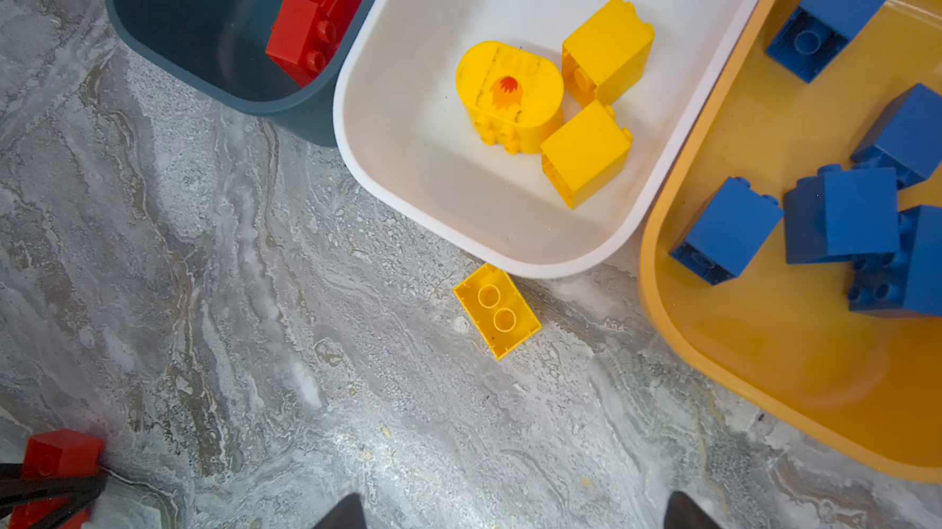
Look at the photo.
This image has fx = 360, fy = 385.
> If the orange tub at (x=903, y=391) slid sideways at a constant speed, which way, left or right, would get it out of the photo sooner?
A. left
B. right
B
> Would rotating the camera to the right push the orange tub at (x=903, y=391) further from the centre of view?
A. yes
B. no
B
